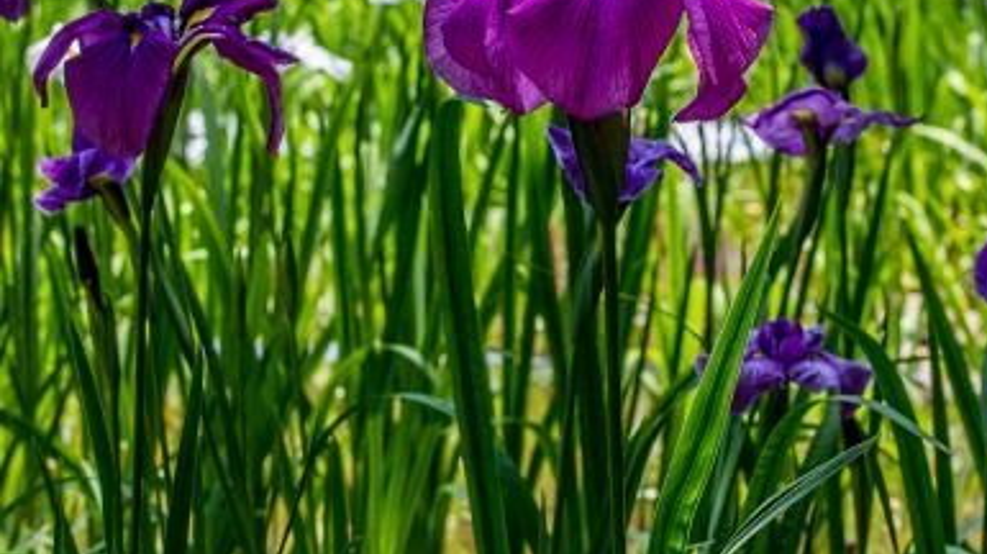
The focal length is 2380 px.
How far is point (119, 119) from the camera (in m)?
1.089
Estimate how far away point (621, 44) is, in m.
1.018
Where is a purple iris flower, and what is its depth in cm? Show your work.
Pixel: (590, 26)
Opposite edges: (424, 24), (767, 32)
Span in pixels = sqrt((767 - 424)**2 + (32 - 24)**2) = 343 px
Real span ~ 14.9 cm
Distance = focal length * real span / span in pixels = 2380 * 14.9 / 343 = 103.4 cm
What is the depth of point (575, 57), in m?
1.013
